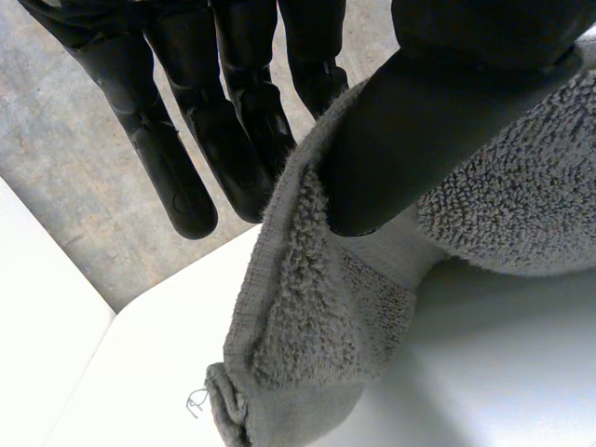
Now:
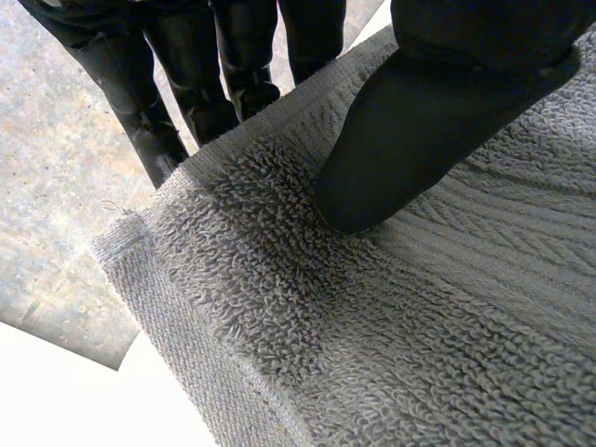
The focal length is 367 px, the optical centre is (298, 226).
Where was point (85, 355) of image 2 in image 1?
[98, 290]
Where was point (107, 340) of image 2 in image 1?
[119, 286]
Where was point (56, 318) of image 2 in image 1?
[90, 252]
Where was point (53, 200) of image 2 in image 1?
[131, 164]
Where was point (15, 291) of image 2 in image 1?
[71, 220]
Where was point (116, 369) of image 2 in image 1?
[117, 311]
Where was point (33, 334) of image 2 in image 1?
[69, 257]
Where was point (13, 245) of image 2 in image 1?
[87, 185]
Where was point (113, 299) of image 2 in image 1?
[138, 256]
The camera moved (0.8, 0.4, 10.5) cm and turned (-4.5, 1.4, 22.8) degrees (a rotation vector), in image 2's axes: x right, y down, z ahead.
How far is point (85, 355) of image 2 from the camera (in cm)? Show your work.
Same point in image 1: (98, 290)
Lens distortion: small
Corrected for the turn = (98, 290) rotated by (4.5, -1.4, -22.8) degrees = (125, 335)
Disparity in x = 125 - 85 = 40 px
Pixels from centre = 125 - 298 = -173 px
Depth = (focal length * move right - pixels from centre * move ahead) / disparity = (367 * 0.8 - (-173) * 10.5) / 40 = (293.6 - (-1816.5)) / 40 = 2110.1 / 40 = 52.8 cm
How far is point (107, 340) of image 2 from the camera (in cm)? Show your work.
Same point in image 1: (119, 286)
Lens distortion: small
Corrected for the turn = (119, 286) rotated by (4.5, -1.4, -22.8) degrees = (143, 324)
Disparity in x = 143 - 107 = 36 px
Pixels from centre = 143 - 298 = -155 px
Depth = (focal length * move right - pixels from centre * move ahead) / disparity = (367 * 0.8 - (-155) * 10.5) / 36 = (293.6 - (-1627.5)) / 36 = 1921.1 / 36 = 53.4 cm
